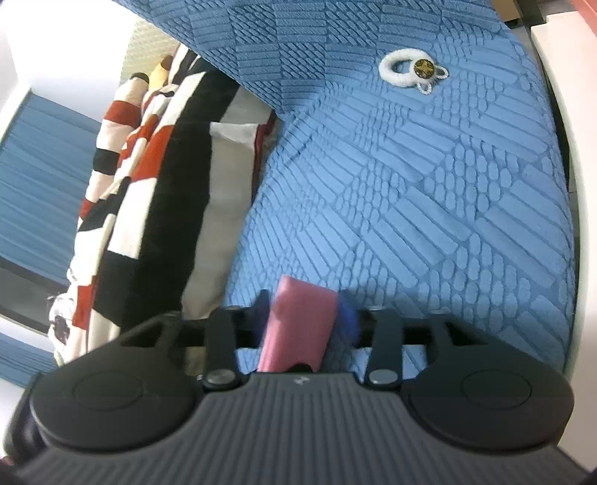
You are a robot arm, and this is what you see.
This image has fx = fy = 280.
I'd like the distance from the camera to the point at (317, 69).
[a] 23.0 inches [b] 12.2 inches
b
Estimate depth: the point at (536, 214).
[a] 7.1 inches [b] 18.9 inches [c] 11.6 inches [d] 4.4 inches
d
Which is the closer of the two, the point at (309, 97) or the point at (524, 202)?
[a] the point at (524, 202) [b] the point at (309, 97)
a
Does the point at (153, 436) appear deeper in the image than the point at (403, 81)?
[a] No [b] Yes
a
Depth of the point at (90, 343) from the viewer?
[a] 17.7 inches [b] 6.2 inches [c] 29.9 inches [d] 10.4 inches
d
